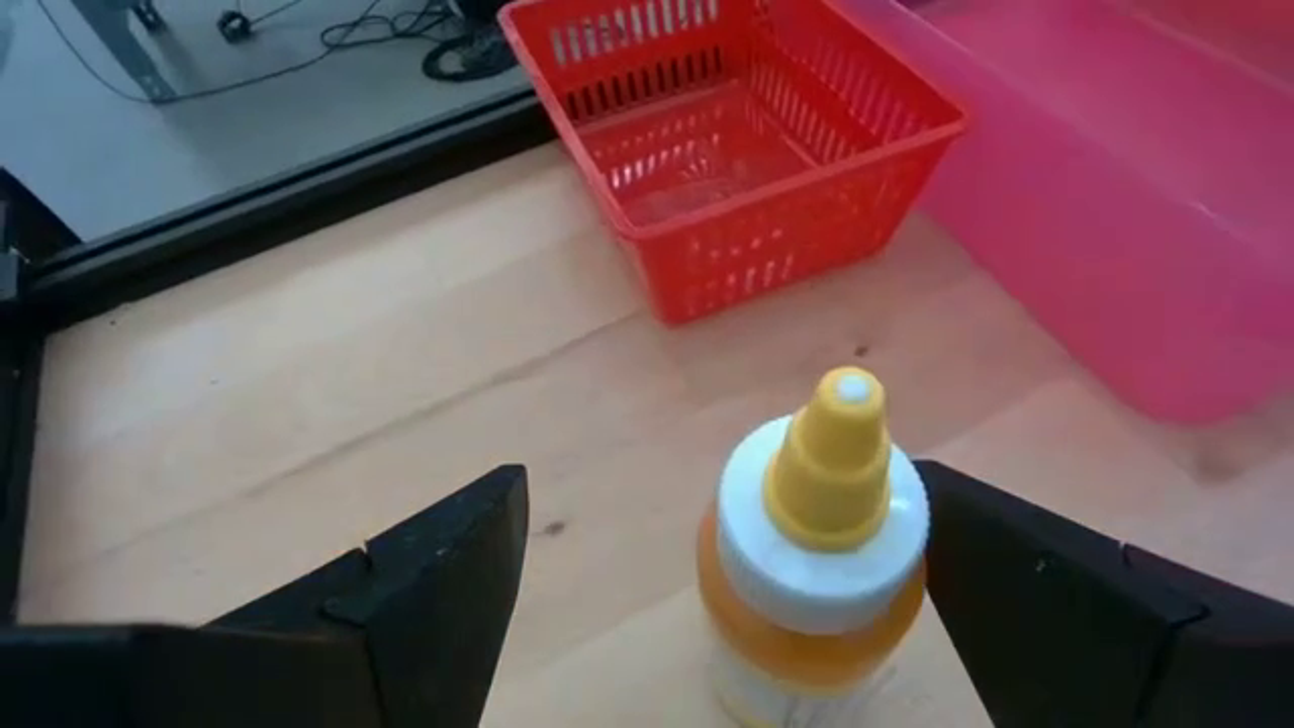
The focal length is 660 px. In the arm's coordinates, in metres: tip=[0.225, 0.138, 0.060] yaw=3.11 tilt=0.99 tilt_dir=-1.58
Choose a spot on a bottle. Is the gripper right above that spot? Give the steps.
Bottle: pixel (815, 524)
Going straight down, the gripper lands at: (704, 615)
Offset right in the picture ≈ 0.012 m
Offset up in the picture ≈ -0.017 m (measured parallel to the ground, though from here the point appears above the landing spot)
Picture right, in the arm's axes = (cos(yaw), sin(yaw)) = (cos(3.11), sin(3.11)) = (-1.000, 0.032)
Picture up, in the arm's axes = (-sin(yaw), cos(yaw)) = (-0.032, -1.000)
Move = offset right · picture right + offset up · picture up = 0.012 · (-1.000, 0.032) + (-0.017) · (-0.032, -1.000) = (-0.011, 0.017) m
Goal = tip + move = (0.225, 0.138) + (-0.011, 0.017) = (0.214, 0.155) m
Distance to move = √((-0.011)² + 0.017²) = 0.02025 m
Lined up (within 0.02 m)? 0.02025 ≥ 0.02, so no
